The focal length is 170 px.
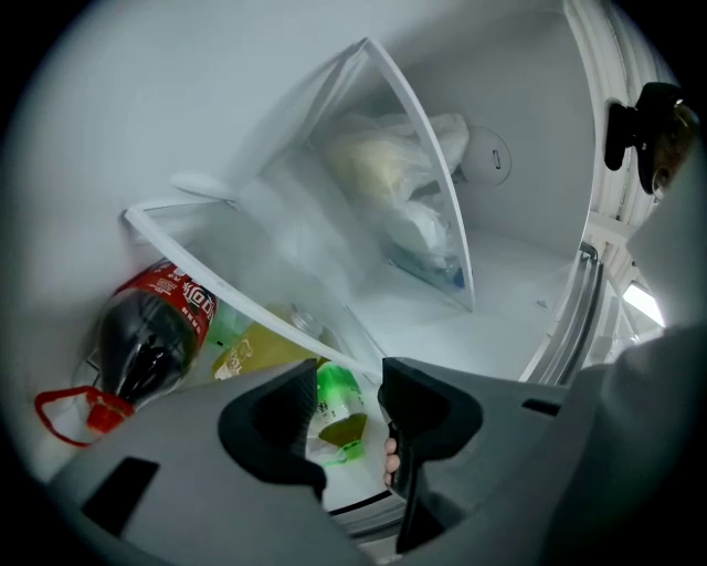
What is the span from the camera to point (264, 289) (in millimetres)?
371

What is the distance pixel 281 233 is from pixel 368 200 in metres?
0.201

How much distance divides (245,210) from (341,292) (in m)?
0.319

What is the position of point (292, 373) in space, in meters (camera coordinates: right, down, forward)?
(-0.028, 0.041, 0.067)

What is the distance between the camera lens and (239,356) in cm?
16.7

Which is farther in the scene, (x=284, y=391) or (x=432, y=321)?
(x=432, y=321)

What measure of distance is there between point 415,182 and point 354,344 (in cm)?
37.6

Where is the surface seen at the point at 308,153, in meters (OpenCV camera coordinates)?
(-0.098, -0.278, 0.302)

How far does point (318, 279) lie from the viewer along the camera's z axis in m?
0.432

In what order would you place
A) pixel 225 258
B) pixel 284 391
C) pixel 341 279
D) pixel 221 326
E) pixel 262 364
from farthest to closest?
1. pixel 341 279
2. pixel 225 258
3. pixel 221 326
4. pixel 262 364
5. pixel 284 391

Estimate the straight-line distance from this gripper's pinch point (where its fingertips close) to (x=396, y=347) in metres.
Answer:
0.262

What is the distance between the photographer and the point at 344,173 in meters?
0.291

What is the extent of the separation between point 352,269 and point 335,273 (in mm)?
54

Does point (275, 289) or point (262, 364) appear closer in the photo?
point (262, 364)

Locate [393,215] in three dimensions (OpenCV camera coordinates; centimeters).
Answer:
(7.0, -11.8, 27.9)

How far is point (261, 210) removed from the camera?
310 millimetres

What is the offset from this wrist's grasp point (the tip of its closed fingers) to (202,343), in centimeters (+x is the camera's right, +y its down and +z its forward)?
(-16.9, 1.2, 2.6)

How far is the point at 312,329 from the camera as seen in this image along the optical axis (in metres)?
0.206

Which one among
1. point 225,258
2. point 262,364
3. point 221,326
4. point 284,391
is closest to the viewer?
point 284,391

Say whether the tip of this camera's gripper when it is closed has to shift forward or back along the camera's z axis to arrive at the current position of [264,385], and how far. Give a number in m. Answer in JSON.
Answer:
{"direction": "back", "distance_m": 0.057}

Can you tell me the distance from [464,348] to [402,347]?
12.4cm

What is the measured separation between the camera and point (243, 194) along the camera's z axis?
0.280m

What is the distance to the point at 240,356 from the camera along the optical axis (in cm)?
16.7

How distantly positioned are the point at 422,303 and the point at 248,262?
0.405 meters

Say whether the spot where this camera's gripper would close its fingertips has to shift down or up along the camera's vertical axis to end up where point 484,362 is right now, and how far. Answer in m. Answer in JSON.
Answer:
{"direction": "down", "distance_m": 0.086}

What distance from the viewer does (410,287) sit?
41.3cm
